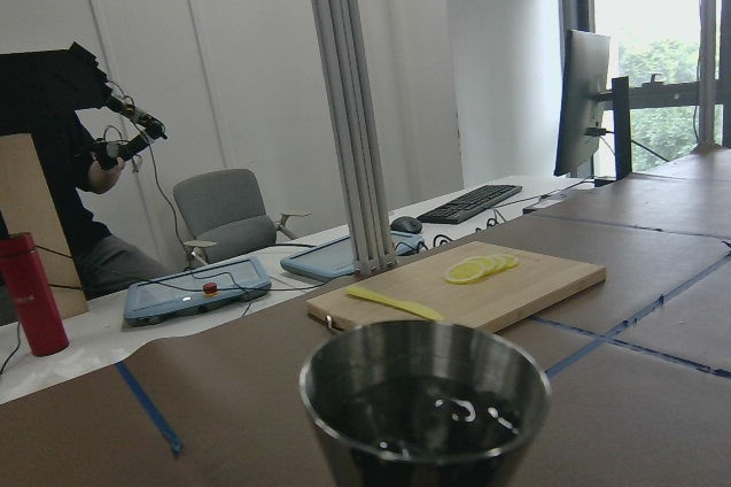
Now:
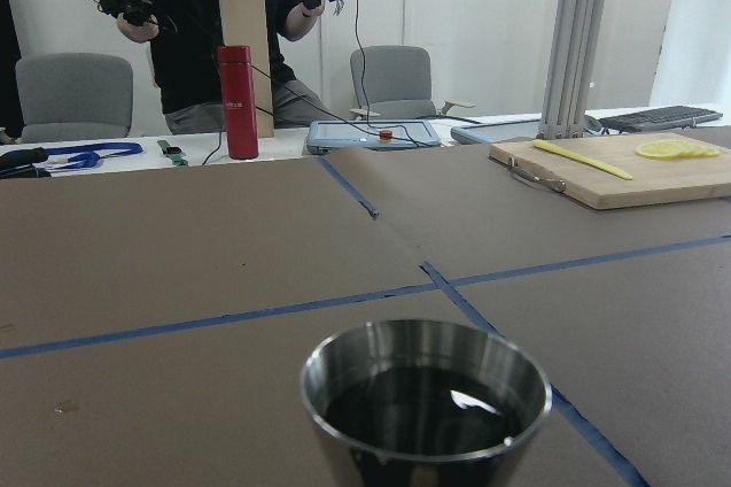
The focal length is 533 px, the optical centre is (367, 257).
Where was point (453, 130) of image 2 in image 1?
[283, 262]
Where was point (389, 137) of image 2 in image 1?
[214, 290]
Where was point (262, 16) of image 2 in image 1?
[44, 192]
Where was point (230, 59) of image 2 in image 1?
[10, 252]
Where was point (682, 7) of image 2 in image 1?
[466, 95]
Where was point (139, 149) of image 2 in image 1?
out of view
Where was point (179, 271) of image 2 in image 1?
out of view
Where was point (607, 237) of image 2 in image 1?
hidden
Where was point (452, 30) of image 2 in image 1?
[271, 146]
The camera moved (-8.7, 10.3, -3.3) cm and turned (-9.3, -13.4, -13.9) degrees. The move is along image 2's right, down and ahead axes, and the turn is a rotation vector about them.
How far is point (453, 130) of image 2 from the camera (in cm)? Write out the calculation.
Match in image 1: (283, 262)
Lens distortion: small
Without the rotation = (283, 262) rotated by (9.3, 13.4, 13.9) degrees = (419, 170)
Disparity in y = 170 - 130 = 40 px
Pixels from centre = 170 - 257 = -87 px
Depth = (focal length · move down - pixels from centre · move ahead) / disparity = (533 · 10.3 - (-87) · (-3.3)) / 40 = (5489.9 - 287.1) / 40 = 5202.8 / 40 = 130.1 cm
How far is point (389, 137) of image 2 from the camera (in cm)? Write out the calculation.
Match in image 1: (214, 290)
Lens distortion: small
Without the rotation = (214, 290) rotated by (9.3, 13.4, 13.9) degrees = (348, 182)
Disparity in y = 182 - 137 = 45 px
Pixels from centre = 182 - 257 = -75 px
Depth = (focal length · move down - pixels from centre · move ahead) / disparity = (533 · 10.3 - (-75) · (-3.3)) / 45 = (5489.9 - 247.5) / 45 = 5242.4 / 45 = 116.5 cm
